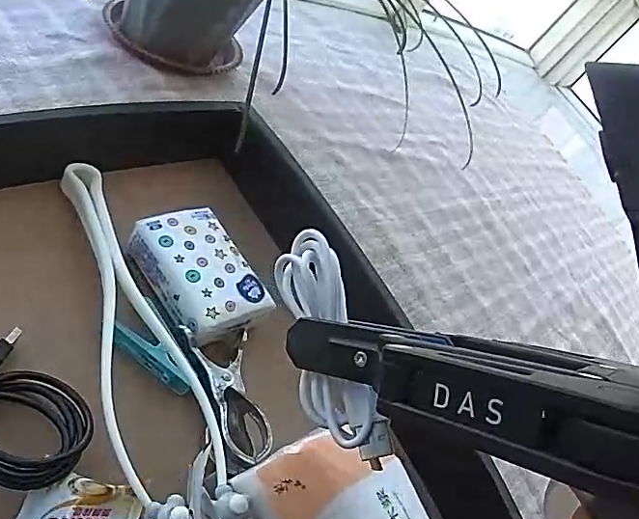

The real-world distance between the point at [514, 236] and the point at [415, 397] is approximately 0.562 metres.
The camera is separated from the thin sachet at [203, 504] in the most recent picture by 0.219 metres.
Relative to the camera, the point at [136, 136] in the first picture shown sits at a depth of 0.357 metres.
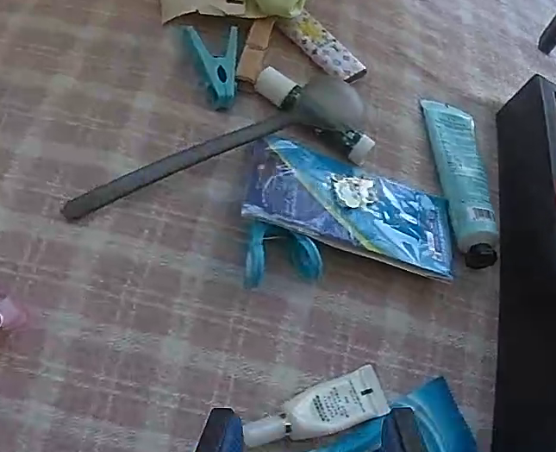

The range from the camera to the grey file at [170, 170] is 0.237 metres.
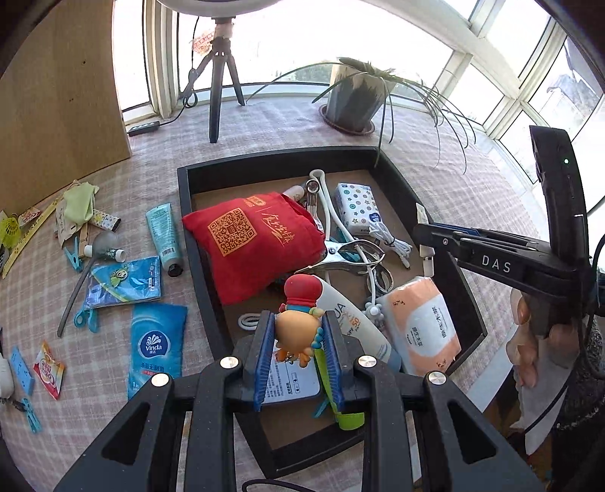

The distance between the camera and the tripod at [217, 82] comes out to 0.279 metres.
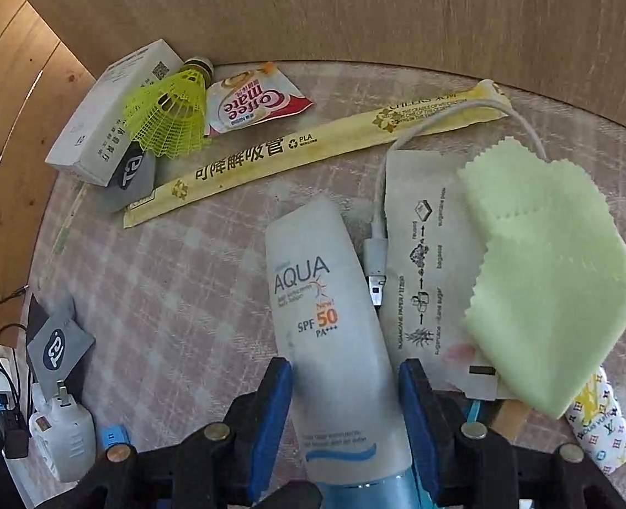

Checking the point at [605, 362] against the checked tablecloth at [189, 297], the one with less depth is the point at [605, 362].
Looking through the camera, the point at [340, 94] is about 0.174 metres away.
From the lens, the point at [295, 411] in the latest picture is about 0.121 metres away.
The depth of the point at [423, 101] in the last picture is 0.141 metres.
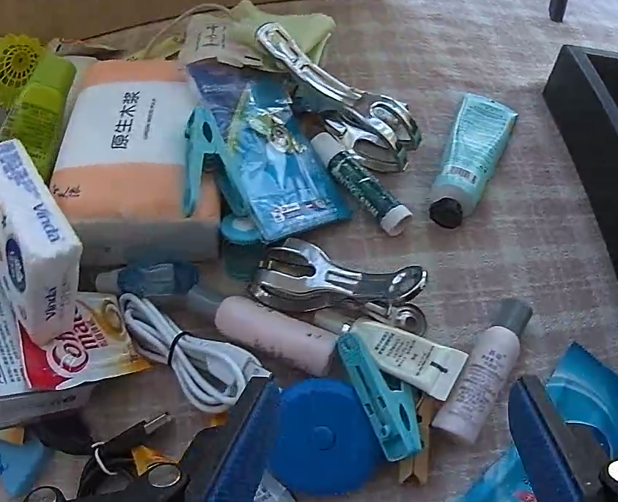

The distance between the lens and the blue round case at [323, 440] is 0.167 metres.
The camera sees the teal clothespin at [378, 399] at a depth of 0.165 metres.
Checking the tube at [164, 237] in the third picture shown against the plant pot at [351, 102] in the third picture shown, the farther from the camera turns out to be the plant pot.
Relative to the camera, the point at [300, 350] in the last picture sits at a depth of 0.182 metres.
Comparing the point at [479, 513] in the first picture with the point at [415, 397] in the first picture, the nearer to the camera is the point at [415, 397] in the first picture.
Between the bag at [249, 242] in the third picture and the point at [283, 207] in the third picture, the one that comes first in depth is the bag at [249, 242] in the third picture.
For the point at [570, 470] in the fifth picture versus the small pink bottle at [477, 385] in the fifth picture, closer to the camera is the point at [570, 470] in the fifth picture.
